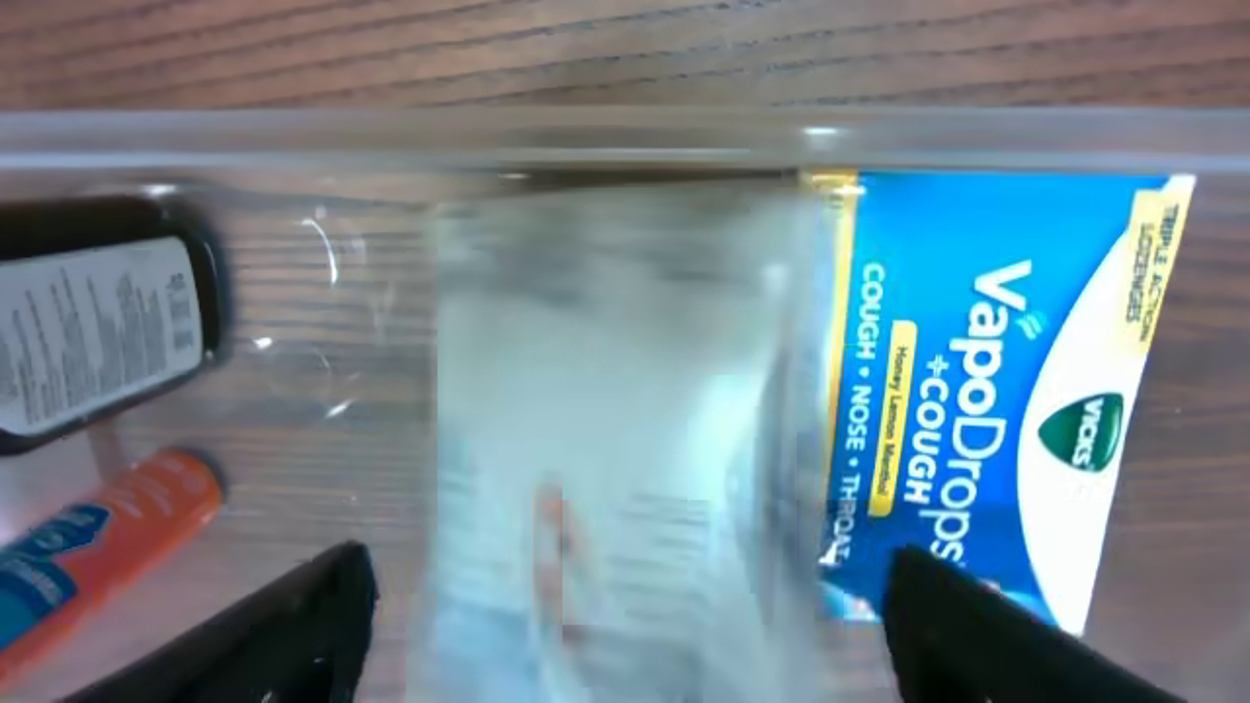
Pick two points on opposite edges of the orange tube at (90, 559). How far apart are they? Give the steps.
True size ~ 2.5 cm
Edge pixels: (55, 516), (116, 590)
Apparent size = sqrt((116 - 55)**2 + (590 - 516)**2) = 96 px
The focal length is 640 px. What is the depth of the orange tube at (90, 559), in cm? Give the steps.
Depth = focal length * true size / apparent size = 640 * 2.5 / 96 = 16.7 cm
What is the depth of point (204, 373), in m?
0.19
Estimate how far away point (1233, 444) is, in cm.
17.7
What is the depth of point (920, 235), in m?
0.13
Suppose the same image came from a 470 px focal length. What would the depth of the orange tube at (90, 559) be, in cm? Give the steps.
Depth = focal length * true size / apparent size = 470 * 2.5 / 96 = 12.2 cm
